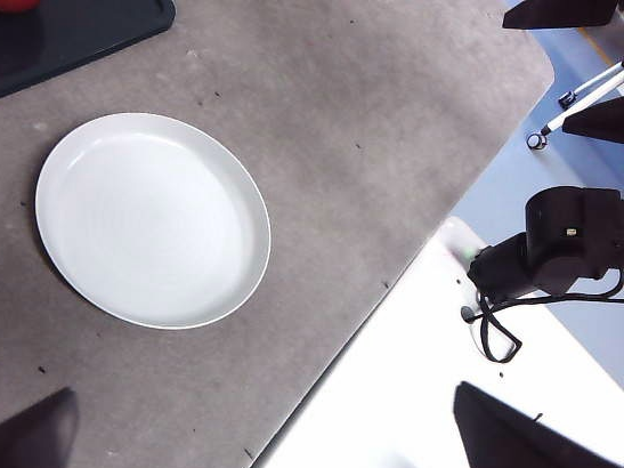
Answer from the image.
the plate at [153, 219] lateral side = left
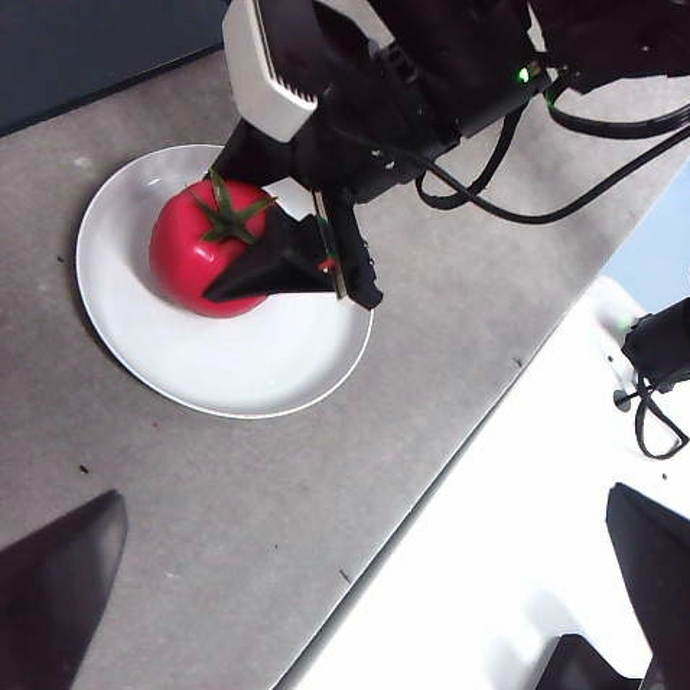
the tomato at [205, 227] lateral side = left
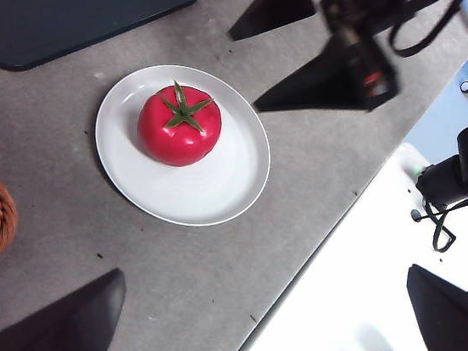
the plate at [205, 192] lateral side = left
